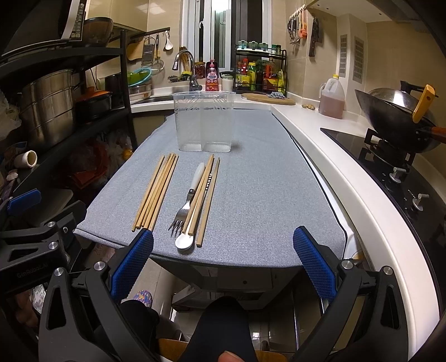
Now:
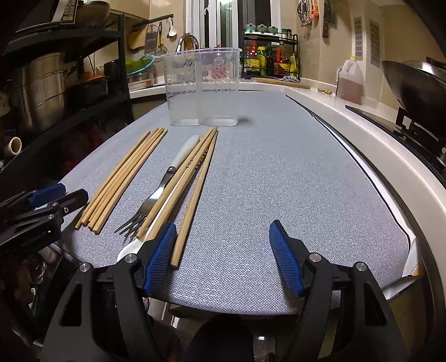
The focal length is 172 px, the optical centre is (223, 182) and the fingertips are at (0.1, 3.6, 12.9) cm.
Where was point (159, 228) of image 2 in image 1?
[194, 227]
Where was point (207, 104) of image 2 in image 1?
[208, 135]
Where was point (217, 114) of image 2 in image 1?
[215, 140]
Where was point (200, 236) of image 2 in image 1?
[214, 229]
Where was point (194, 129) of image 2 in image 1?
[199, 155]
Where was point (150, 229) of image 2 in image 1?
[188, 227]
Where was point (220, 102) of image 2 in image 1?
[217, 134]
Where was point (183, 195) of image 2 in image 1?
[201, 207]
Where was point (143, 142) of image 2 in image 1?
[161, 166]
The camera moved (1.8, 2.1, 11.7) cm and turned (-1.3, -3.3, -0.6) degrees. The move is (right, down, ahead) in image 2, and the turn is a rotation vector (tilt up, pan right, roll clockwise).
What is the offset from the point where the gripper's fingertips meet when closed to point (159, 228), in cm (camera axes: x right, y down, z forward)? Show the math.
In image 1: (194, 227)
Lens distortion: small
Corrected for the turn = (194, 227) rotated by (1.3, 3.3, 0.6) degrees = (204, 222)
Disparity in x = 204 - 159 = 45 px
Pixels from centre = 204 - 223 = -19 px
Depth = (focal length * move right - pixels from centre * move ahead) / disparity = (172 * 1.8 - (-19) * 11.7) / 45 = (309.6 - (-222.3)) / 45 = 531.9 / 45 = 11.8 cm
Right of the camera: about -4.7 cm
Down from the camera: about 3.4 cm
Offset = (right, down, depth) - fingertips = (-4.7, 3.4, 11.8) - (0.1, 3.6, 12.9) = (-4.8, -0.2, -1.1) cm
Would closing now pinch that exact spot? maybe
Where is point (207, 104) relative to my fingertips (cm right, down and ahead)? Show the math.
In image 1: (208, 135)
Lens distortion: too large to triangulate
Depth by eye: about 30.5 cm
Right of the camera: about -3.0 cm
Down from the camera: about -15.1 cm
Offset = (right, down, depth) - fingertips = (-3.0, -15.1, 30.5) - (0.1, 3.6, 12.9) = (-3.1, -18.7, 17.6) cm
Would closing now pinch that exact spot? no
